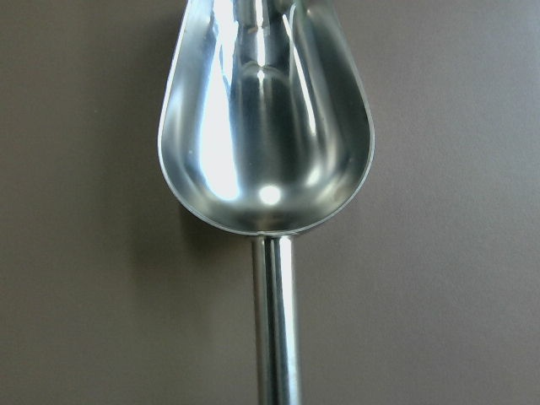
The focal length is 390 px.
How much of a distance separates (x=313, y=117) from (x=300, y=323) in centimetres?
10.7

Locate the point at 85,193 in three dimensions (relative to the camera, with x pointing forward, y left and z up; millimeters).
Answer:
(213, 101, 4)

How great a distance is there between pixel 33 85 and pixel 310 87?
0.16 m

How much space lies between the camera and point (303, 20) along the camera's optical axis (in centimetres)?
20.4

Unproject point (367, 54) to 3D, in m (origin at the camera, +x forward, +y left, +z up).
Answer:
(0.224, -0.055, 0.084)

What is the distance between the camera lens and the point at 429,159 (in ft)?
0.71

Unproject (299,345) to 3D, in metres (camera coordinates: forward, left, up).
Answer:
(0.204, -0.015, -0.076)

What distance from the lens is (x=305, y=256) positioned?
21.1 cm

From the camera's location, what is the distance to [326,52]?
0.651 feet

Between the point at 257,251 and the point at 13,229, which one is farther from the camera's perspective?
the point at 13,229

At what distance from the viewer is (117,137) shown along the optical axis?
0.22 meters

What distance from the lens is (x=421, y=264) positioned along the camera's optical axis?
0.21 m

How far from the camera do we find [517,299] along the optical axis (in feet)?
0.69

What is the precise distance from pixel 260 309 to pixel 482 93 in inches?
6.81

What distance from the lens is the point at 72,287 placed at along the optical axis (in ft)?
0.68

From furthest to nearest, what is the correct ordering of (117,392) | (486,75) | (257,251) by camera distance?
(486,75) → (117,392) → (257,251)

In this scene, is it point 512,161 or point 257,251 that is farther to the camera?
point 512,161

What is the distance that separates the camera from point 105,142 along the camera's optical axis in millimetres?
217

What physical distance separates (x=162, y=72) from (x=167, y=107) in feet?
0.17

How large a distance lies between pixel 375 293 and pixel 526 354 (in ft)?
0.28

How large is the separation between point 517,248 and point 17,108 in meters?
0.29

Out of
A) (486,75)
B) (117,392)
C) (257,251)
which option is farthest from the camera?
(486,75)

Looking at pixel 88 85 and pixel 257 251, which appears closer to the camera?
pixel 257 251
